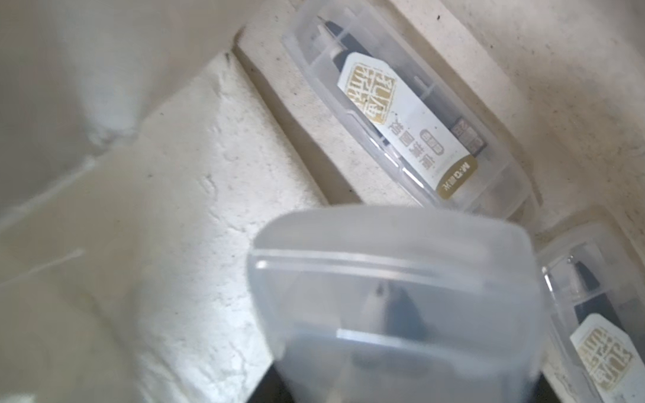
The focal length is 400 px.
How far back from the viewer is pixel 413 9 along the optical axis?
157 millimetres

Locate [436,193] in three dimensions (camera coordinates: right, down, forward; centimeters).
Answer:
(4.8, -0.3, 16.1)

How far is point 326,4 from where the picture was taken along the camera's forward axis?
170 mm

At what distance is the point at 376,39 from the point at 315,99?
0.124ft

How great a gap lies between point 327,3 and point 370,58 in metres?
0.032

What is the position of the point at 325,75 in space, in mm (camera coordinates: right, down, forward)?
(2, -52, 173)

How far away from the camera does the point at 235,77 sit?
0.192 meters

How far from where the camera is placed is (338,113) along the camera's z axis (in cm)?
17.5

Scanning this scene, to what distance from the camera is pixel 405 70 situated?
0.160 metres

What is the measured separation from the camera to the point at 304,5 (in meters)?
0.175

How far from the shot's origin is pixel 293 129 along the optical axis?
0.617ft

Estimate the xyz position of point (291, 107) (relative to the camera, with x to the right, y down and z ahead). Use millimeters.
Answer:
(-13, -41, 187)

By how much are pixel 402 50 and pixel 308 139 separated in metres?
0.058

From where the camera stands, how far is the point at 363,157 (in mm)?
179

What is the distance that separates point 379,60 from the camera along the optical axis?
0.164 m
